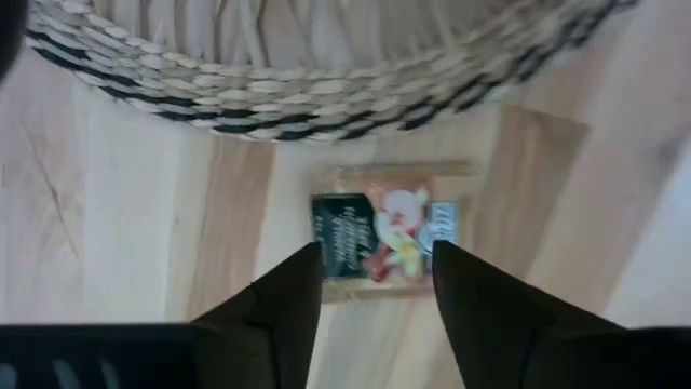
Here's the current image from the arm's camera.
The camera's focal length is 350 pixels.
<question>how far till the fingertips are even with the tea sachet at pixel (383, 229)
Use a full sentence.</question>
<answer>To be level with the tea sachet at pixel (383, 229), the gripper must still advance 1.9 in.</answer>
